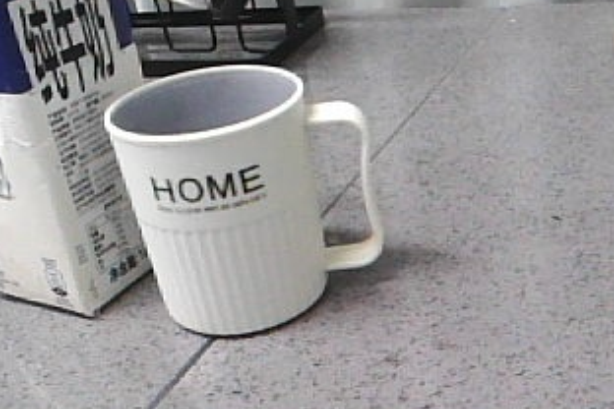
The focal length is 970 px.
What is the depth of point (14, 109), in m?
0.395
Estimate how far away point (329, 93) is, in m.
0.673
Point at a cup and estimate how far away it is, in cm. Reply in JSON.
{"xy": [211, 152], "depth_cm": 37.5}
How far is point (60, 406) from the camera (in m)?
0.398
